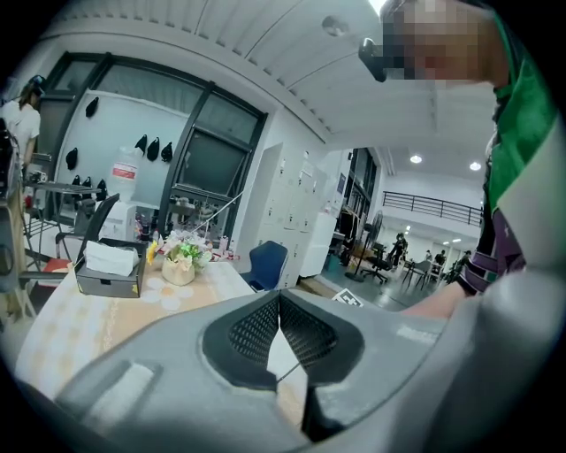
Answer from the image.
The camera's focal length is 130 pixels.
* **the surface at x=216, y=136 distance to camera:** 147.5 centimeters
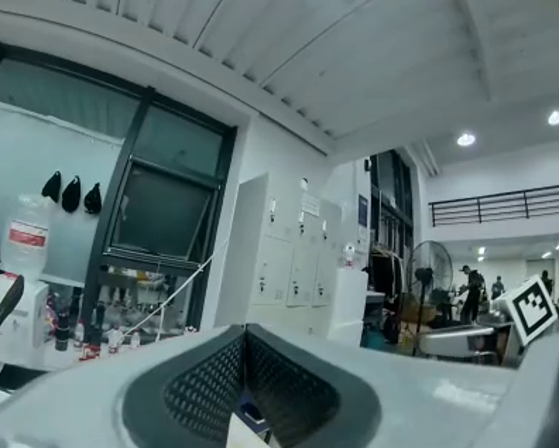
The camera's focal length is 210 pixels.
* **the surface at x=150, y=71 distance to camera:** 136.3 centimeters
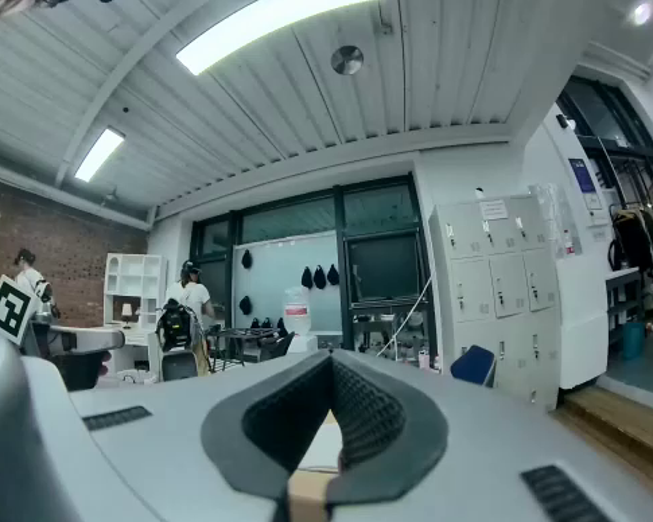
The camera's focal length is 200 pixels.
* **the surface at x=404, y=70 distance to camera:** 123.3 centimeters
